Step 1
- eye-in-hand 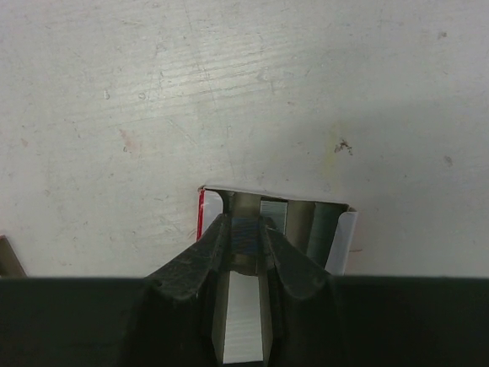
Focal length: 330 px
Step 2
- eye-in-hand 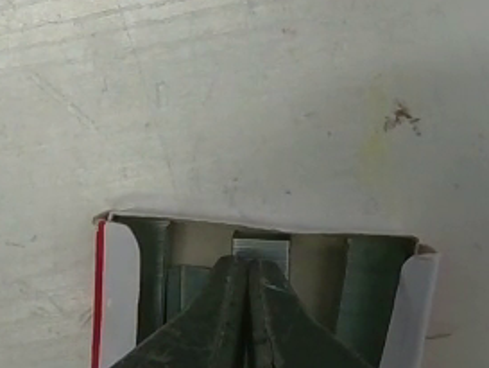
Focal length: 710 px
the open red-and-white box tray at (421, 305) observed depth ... 151 mm
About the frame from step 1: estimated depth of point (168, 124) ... 155 mm
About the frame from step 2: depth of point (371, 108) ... 151 mm
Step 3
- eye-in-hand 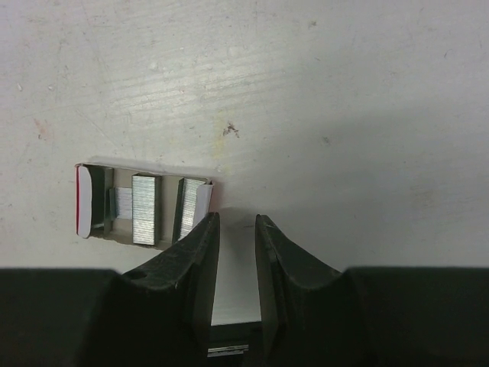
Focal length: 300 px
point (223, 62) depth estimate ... 141 mm
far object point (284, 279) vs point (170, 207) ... point (170, 207)
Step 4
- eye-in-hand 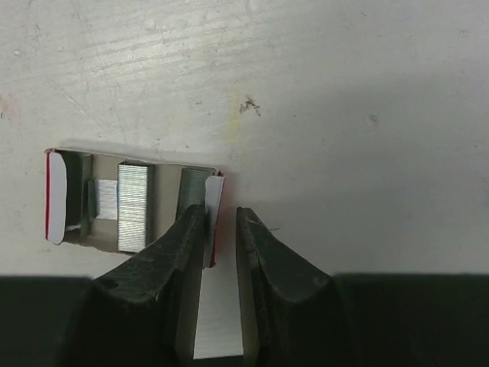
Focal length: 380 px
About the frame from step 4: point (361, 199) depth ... 150 mm
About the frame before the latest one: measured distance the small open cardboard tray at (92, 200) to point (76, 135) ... 36 mm
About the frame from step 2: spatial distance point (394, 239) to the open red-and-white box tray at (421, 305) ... 15 mm
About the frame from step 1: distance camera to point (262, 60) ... 145 mm
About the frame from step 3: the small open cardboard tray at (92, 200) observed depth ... 152 mm
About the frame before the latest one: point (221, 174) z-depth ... 152 mm
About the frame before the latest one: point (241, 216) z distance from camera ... 155 mm
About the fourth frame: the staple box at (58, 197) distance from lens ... 148 mm
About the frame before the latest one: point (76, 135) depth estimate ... 156 mm
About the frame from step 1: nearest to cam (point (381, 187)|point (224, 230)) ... point (224, 230)
